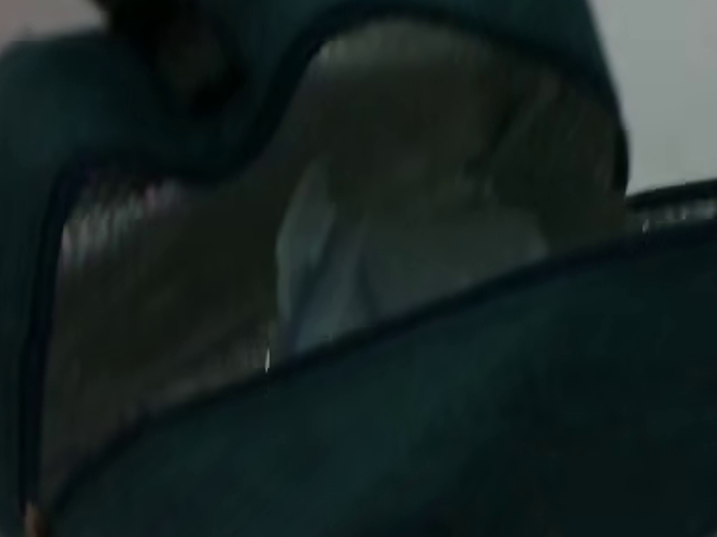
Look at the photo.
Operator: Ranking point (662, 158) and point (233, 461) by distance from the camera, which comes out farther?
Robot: point (662, 158)
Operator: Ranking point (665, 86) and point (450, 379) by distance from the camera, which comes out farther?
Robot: point (665, 86)
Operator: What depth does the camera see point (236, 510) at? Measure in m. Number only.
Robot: 0.249
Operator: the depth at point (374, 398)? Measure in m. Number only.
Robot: 0.244
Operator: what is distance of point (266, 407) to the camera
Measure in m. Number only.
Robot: 0.248
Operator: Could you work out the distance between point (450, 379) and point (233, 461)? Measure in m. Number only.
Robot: 0.051
